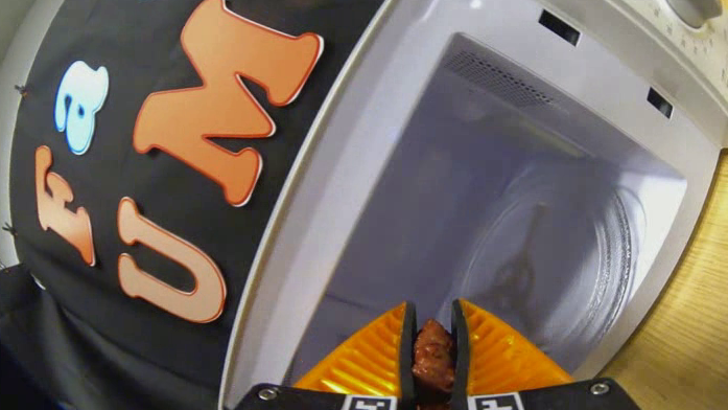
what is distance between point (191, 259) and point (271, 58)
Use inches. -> 18.6 in
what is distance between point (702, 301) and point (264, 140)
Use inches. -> 24.6 in
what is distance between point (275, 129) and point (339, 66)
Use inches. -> 6.5 in
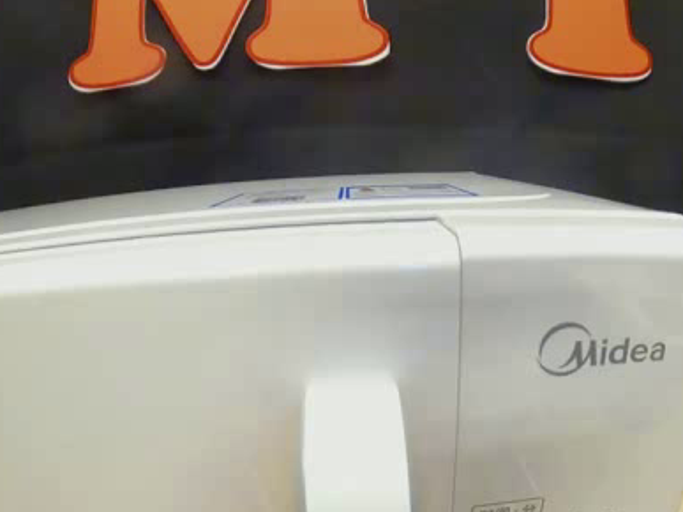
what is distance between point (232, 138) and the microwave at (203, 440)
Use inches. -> 20.5 in
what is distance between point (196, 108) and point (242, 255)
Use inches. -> 20.8 in
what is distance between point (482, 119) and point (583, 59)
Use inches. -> 5.9 in
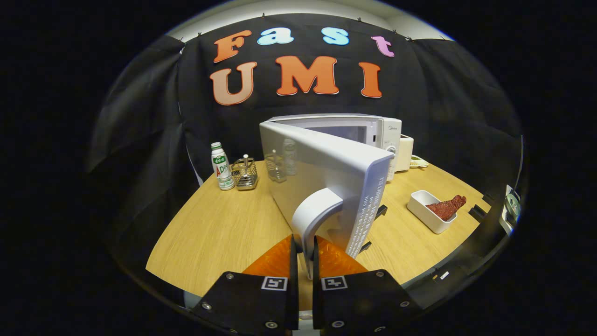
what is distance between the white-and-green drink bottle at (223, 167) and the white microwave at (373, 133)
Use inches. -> 20.0 in
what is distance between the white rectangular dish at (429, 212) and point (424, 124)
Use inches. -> 40.1 in
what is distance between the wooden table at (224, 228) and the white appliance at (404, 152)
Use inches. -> 26.6 in
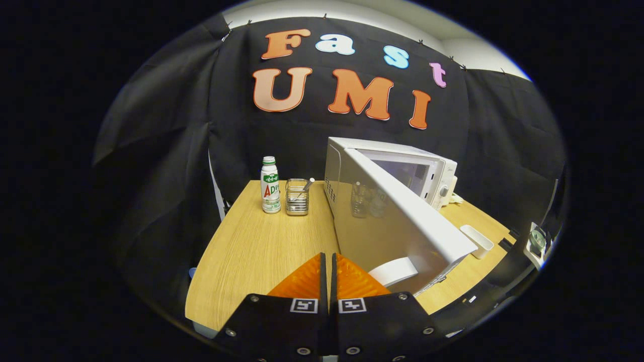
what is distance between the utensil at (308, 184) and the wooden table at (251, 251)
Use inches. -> 10.6 in
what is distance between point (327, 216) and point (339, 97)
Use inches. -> 26.1 in
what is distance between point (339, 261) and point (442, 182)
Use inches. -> 19.9 in
